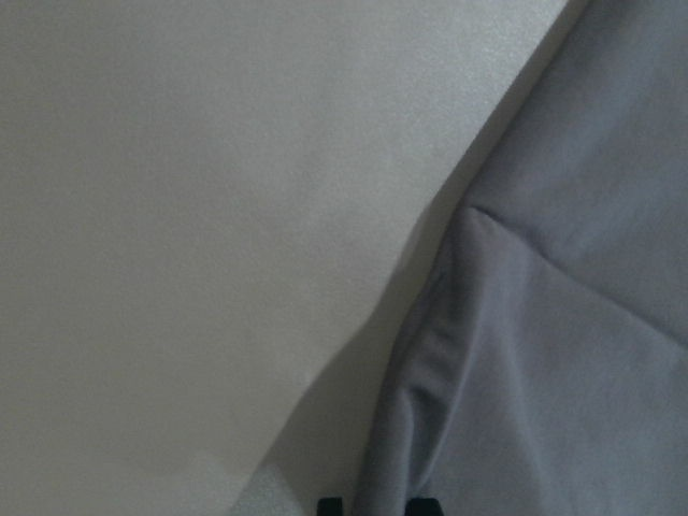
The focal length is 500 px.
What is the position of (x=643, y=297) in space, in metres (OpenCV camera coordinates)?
(0.117, 0.014, 0.195)

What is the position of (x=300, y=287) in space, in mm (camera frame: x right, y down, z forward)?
(-13, 8, 149)

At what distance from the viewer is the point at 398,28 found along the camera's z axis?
147 millimetres

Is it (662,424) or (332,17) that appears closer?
(332,17)

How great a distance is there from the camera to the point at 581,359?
18.9 centimetres

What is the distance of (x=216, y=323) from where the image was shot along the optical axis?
142mm

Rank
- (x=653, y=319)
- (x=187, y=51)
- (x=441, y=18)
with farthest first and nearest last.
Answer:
(x=653, y=319)
(x=441, y=18)
(x=187, y=51)

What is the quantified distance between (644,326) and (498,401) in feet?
0.241

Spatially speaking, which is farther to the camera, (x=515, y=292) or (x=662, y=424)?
(x=662, y=424)

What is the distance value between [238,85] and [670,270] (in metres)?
0.177

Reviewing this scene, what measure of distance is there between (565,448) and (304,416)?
0.352 ft

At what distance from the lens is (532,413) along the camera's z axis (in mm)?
183

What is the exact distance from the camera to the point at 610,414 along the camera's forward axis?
0.198 m

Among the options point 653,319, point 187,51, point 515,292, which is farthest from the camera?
point 653,319

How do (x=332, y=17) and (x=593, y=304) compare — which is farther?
(x=593, y=304)

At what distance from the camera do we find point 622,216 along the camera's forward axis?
0.606 feet

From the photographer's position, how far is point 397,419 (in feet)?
0.521

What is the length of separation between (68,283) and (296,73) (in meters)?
0.082

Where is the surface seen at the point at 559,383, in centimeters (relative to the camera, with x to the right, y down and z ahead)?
(8.1, 4.6, 18.7)

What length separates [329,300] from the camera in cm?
15.3

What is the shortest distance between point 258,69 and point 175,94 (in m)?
0.023

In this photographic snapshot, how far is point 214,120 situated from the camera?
13.4 centimetres

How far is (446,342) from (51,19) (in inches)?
5.45
